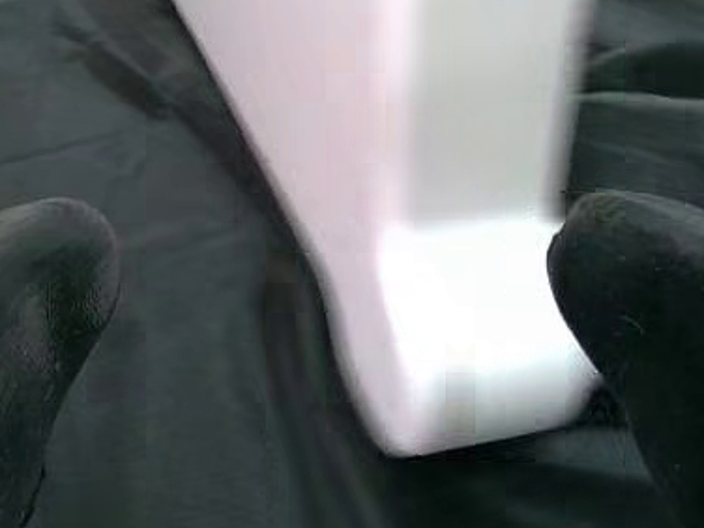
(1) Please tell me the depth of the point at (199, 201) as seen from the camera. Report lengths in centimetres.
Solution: 29.3
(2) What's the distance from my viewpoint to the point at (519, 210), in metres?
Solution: 0.170
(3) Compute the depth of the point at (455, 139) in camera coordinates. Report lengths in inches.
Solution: 6.2
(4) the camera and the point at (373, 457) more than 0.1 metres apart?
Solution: yes
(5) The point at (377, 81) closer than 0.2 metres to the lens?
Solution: yes
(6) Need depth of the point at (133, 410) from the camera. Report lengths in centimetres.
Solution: 22.1
